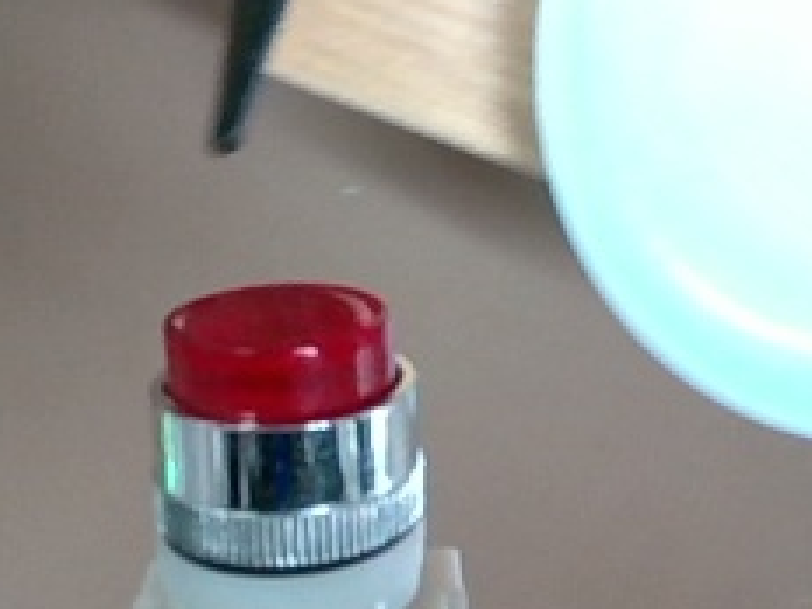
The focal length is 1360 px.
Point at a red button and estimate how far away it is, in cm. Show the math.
Pixel: (260, 351)
Endpoints: (166, 353), (393, 353)
Size in the image = 393 - 166 = 227 px
Physical size ≈ 2.2 cm
Distance = focal length × physical size / size in the image = 1360 × 2.2 / 227 = 13.2 cm
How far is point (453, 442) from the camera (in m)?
0.506
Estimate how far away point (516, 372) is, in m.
0.499
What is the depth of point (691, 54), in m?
0.299
